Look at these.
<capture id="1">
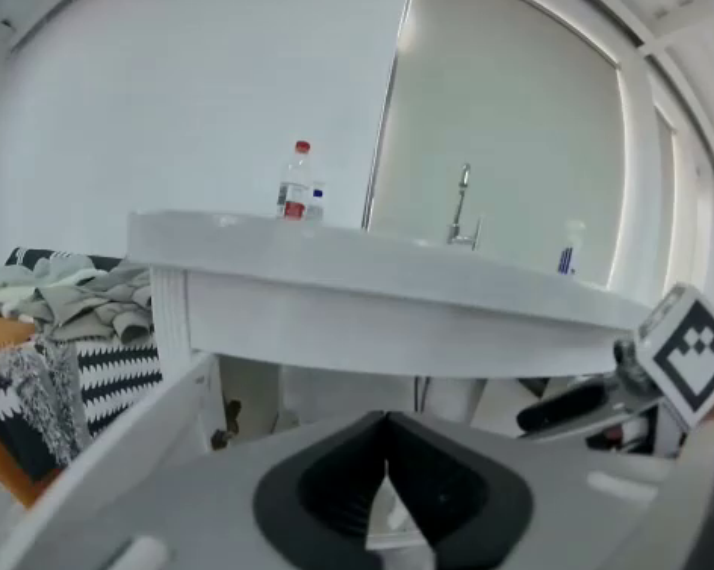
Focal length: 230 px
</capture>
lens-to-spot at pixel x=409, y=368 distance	22.8 cm.
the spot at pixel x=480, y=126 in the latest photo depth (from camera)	75.2 cm.
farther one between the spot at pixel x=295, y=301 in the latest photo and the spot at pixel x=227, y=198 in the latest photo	The spot at pixel x=227, y=198 in the latest photo.
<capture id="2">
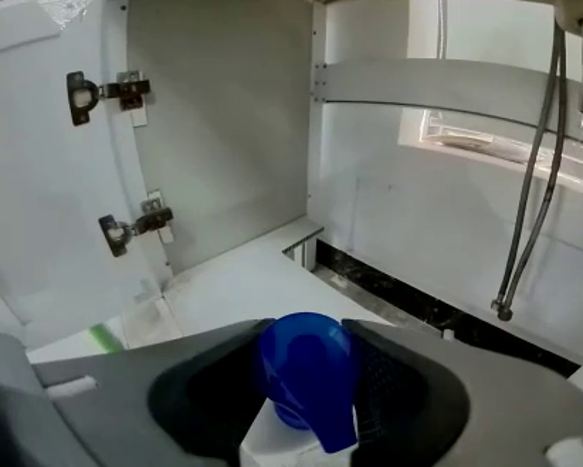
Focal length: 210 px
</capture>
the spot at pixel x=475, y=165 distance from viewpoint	28.0 cm.
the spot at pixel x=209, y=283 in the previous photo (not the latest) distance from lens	19.3 cm.
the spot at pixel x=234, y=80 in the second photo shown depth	29.5 cm.
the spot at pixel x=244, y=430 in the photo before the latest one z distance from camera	34.4 cm.
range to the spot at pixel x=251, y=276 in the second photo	36.3 cm.
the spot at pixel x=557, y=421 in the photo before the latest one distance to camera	15.4 cm.
